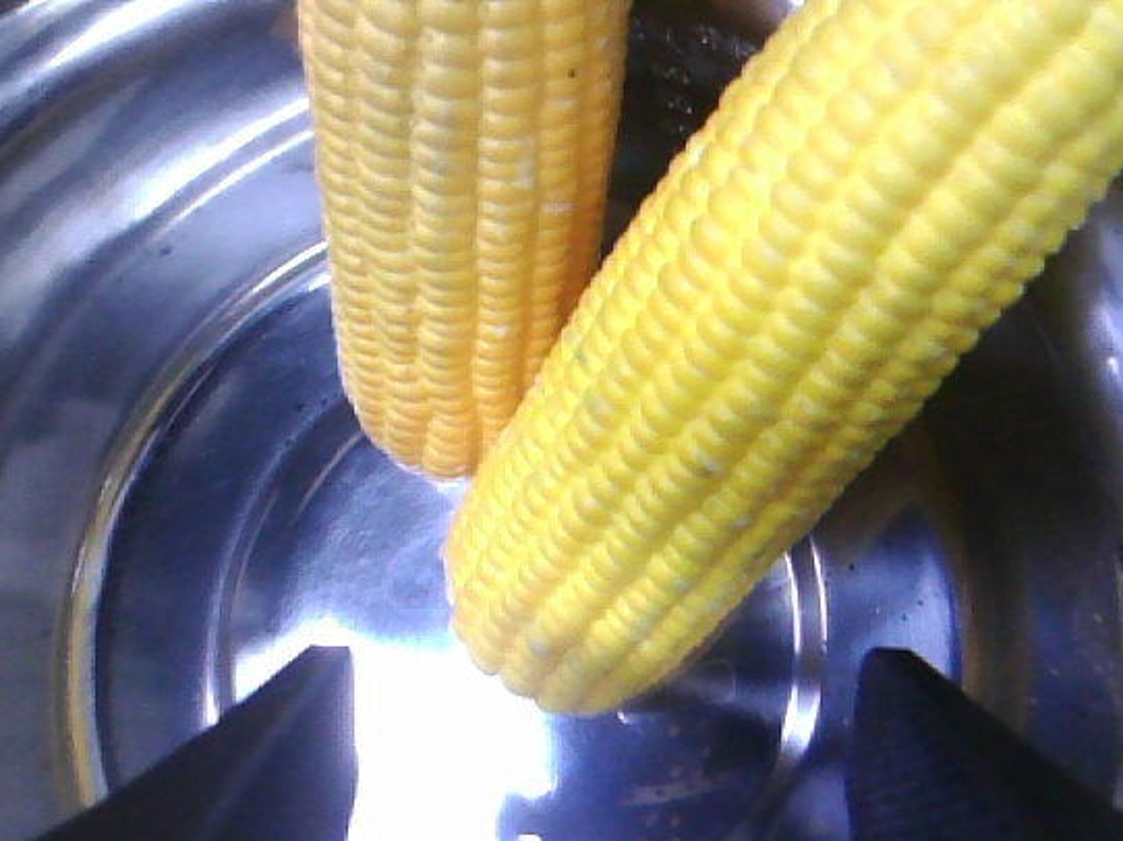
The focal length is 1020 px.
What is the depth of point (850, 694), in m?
0.213
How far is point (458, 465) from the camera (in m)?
0.200
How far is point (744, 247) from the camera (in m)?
0.138
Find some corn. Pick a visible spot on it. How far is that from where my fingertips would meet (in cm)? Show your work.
Where the fingertips would meet: pixel (623, 723), depth ≈ 12.0 cm
Corn: pixel (873, 191), depth ≈ 12.5 cm
Forward = object depth - fingertip depth = 12.5 - 12.0 = 0.5 cm
Right of the fingertips ≈ 3.0 cm
Down from the fingertips ≈ -6.4 cm
Total distance = sqrt(forward^2 + right^2 + down^2) = sqrt(0.5^2 + 3.0^2 + (-6.4)^2) = 7.1 cm
